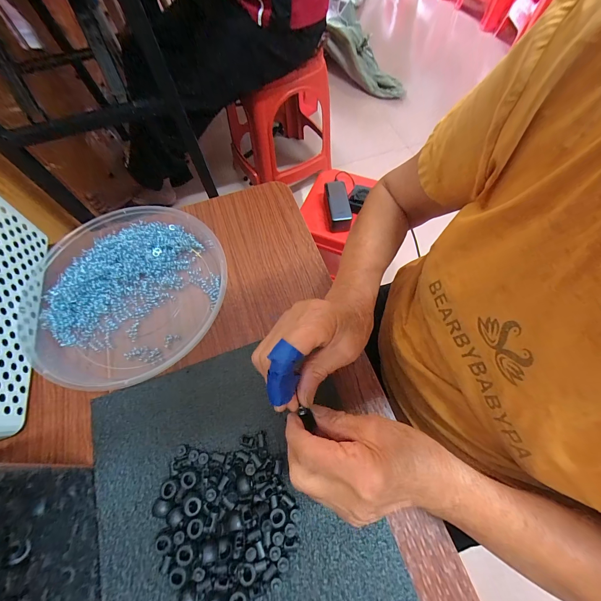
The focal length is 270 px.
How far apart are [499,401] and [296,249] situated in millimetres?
277

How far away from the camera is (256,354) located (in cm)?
22.3

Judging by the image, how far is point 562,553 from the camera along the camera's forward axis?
19.0 cm

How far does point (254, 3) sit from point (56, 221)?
71.9cm

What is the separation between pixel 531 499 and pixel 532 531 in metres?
0.027

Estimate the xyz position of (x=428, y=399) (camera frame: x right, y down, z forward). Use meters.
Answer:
(0.145, 0.113, 0.311)

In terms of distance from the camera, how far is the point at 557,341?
184 mm

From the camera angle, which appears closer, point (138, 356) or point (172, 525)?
point (172, 525)

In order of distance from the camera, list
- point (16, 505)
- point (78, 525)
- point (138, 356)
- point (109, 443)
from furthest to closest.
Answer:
point (138, 356)
point (109, 443)
point (78, 525)
point (16, 505)

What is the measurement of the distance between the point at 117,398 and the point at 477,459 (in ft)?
1.247

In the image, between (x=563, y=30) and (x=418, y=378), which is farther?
(x=418, y=378)

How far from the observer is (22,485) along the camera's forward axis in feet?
0.646

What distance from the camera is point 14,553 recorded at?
7.06 inches

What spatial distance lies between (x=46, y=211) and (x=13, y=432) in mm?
667

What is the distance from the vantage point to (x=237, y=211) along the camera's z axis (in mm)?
410

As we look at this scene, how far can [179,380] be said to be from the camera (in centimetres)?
30.2

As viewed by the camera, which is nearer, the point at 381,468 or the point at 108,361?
the point at 381,468

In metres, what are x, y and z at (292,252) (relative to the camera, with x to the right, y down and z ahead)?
(-0.011, -0.067, 0.380)

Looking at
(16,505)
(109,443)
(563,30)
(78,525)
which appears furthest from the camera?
(109,443)

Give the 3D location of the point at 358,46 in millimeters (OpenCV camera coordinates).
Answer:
(266, -1171, 1265)

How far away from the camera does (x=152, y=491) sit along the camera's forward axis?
260mm

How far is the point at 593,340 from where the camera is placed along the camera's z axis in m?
0.166

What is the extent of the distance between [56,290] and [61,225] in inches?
23.04
